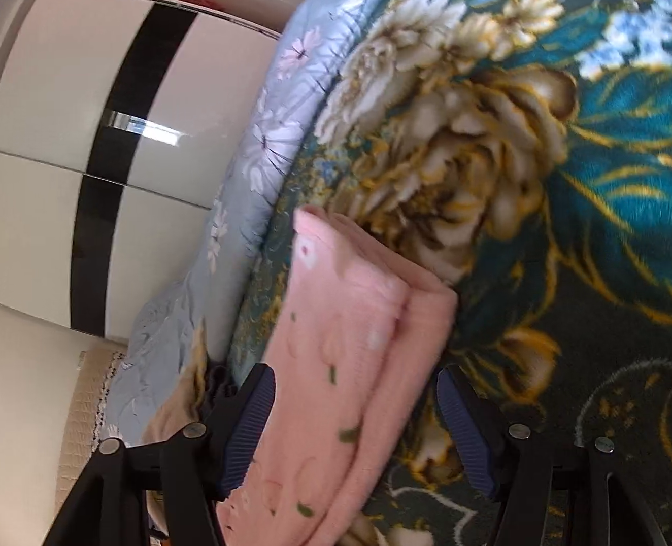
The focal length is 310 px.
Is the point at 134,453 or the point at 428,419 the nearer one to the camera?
the point at 134,453

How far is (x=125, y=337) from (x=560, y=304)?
2245mm

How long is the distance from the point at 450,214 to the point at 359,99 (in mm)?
243

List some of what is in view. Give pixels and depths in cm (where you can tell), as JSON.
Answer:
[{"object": "dark teal floral blanket", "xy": [626, 233]}, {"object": "light blue flowered quilt", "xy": [265, 142], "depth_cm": 48.6}]

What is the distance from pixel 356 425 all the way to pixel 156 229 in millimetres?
1753

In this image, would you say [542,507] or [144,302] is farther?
[144,302]

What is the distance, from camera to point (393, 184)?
0.771ft

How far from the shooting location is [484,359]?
13.0 cm

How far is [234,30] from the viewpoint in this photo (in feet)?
3.93

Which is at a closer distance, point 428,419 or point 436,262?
point 428,419

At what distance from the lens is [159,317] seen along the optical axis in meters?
1.15

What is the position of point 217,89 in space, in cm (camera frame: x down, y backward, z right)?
(-96.1, -133.4, -62.6)

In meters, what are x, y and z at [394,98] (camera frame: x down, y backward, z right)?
(-0.174, -0.269, 0.055)

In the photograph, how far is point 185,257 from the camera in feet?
5.49

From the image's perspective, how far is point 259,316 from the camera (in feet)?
1.51

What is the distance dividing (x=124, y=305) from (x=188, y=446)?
6.688 ft

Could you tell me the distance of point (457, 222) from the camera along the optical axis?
0.551ft

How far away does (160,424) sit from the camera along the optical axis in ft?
1.48
